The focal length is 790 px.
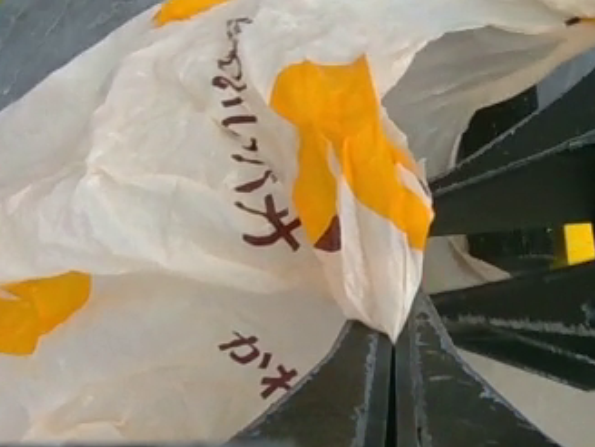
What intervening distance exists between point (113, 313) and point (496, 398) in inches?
4.47

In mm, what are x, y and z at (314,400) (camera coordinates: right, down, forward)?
(2, 21, 93)

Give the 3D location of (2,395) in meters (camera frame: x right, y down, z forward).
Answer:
(-0.068, 0.040, 0.196)

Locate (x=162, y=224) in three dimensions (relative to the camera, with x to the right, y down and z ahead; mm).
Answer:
(-28, 0, 176)

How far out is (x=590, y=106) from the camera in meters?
0.189

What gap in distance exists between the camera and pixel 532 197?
8.53 inches

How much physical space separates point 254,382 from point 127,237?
0.042 meters

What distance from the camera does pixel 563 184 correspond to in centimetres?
20.9

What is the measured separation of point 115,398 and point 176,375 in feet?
0.059

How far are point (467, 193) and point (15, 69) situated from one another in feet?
0.847

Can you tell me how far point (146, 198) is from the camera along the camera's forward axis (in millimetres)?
177

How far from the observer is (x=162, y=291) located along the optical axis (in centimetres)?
18.1

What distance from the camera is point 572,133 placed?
19.2 cm

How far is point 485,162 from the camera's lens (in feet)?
0.687

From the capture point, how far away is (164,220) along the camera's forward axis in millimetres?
176

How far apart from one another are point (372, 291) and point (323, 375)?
2.9 cm

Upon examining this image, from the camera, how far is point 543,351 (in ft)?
0.692
